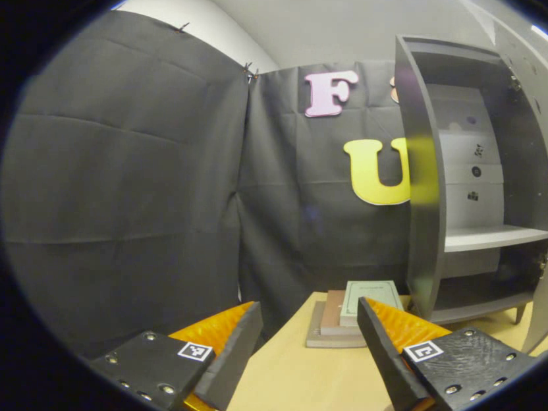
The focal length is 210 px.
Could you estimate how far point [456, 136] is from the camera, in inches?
roughly 20.3in
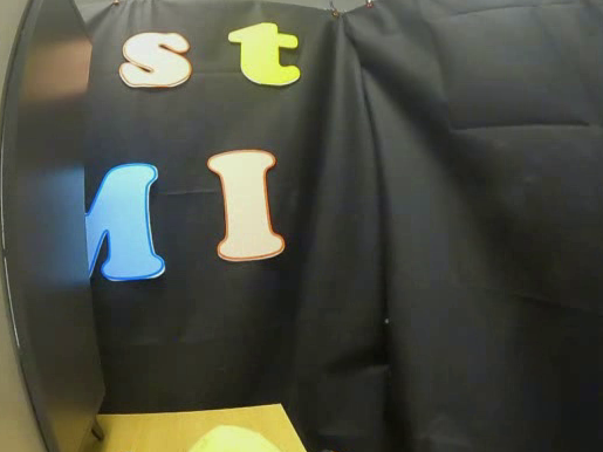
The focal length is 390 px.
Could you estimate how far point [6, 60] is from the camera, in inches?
roughly 10.9in
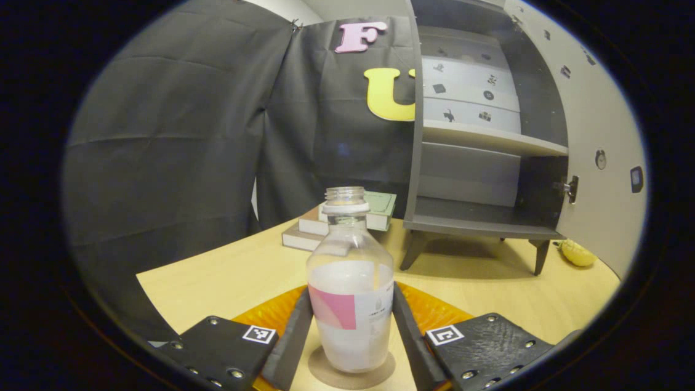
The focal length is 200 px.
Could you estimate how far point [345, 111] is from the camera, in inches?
roughly 33.2in
